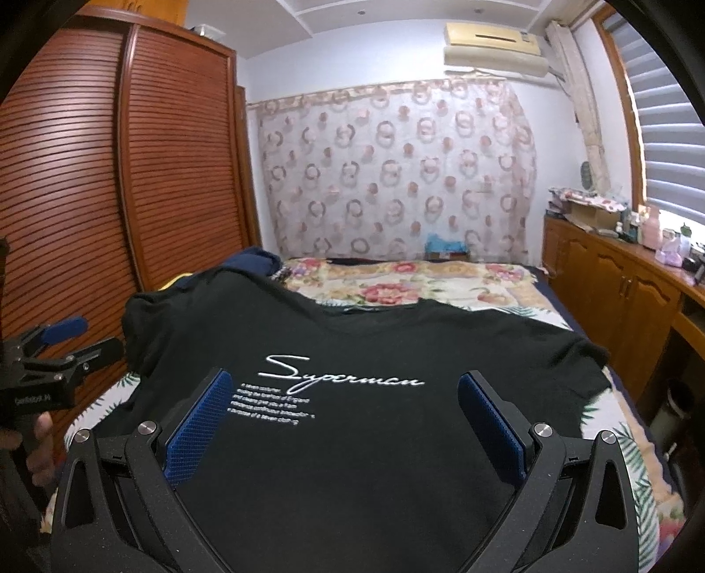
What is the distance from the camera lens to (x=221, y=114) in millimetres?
1062

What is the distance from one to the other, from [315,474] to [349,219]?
212.2 centimetres

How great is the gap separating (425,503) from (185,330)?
1.117 feet

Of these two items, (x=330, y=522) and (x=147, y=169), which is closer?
(x=330, y=522)

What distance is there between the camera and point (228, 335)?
356 millimetres

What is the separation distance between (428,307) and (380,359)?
0.135 meters

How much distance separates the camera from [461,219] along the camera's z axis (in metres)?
1.931

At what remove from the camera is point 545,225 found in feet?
5.639

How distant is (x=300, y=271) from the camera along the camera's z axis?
4.892 feet

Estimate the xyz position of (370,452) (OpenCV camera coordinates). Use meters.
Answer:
(0.022, 0.138, 0.204)

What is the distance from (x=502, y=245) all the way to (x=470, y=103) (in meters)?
1.162

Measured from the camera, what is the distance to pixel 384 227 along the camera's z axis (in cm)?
212.4

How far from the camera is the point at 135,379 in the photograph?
12.34 inches

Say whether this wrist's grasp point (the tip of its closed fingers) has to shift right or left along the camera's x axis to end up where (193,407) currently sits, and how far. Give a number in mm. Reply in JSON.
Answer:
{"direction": "left", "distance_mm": 54}

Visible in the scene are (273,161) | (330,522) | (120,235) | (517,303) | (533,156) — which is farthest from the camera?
(273,161)

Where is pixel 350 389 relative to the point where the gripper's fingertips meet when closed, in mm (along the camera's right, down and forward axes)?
(5, 71, 158)

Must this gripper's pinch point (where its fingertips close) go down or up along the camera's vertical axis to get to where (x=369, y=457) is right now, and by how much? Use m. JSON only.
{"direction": "down", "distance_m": 0.103}

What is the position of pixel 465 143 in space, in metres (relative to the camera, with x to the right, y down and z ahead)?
(0.914, -1.135, 1.694)

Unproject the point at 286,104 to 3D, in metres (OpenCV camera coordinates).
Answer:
(-0.503, -1.612, 1.892)

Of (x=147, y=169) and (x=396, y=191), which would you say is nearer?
(x=147, y=169)

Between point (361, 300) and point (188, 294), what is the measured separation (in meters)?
0.813

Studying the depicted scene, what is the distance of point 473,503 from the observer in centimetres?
13.7

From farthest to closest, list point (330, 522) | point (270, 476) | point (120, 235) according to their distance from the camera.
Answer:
1. point (120, 235)
2. point (270, 476)
3. point (330, 522)

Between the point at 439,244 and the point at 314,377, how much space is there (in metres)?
1.885

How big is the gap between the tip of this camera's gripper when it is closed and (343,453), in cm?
12.9

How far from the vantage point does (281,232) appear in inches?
92.84

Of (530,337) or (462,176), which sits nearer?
(530,337)
